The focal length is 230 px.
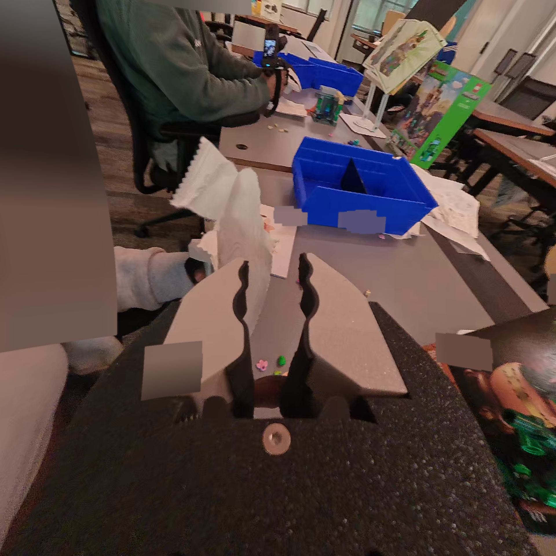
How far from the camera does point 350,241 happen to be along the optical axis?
0.53m

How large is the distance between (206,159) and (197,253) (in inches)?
4.02

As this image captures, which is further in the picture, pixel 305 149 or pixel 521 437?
pixel 305 149

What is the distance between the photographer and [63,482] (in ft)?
0.15

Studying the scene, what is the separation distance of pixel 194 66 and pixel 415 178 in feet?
2.17

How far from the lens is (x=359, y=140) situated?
3.074 ft

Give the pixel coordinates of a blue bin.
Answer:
(361, 192)

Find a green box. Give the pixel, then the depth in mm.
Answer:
(442, 114), 742 mm

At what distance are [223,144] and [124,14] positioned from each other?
1.137 feet

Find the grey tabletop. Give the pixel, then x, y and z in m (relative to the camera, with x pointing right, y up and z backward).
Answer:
(376,270), at (0.206, 0.015, -0.488)

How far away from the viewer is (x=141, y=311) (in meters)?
0.37

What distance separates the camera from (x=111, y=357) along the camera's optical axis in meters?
0.33

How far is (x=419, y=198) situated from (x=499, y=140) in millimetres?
1845

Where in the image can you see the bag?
[240, 216]

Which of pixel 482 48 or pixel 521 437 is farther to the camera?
pixel 482 48

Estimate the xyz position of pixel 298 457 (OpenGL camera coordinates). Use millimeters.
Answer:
(4, -36, -47)

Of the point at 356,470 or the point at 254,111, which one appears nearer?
the point at 356,470

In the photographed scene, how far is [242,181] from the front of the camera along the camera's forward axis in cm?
14.8

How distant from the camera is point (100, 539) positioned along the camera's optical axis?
0.122ft

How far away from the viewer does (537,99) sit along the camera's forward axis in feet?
7.03

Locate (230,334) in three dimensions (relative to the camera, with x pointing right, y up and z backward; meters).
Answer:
(-0.016, -0.019, -0.078)
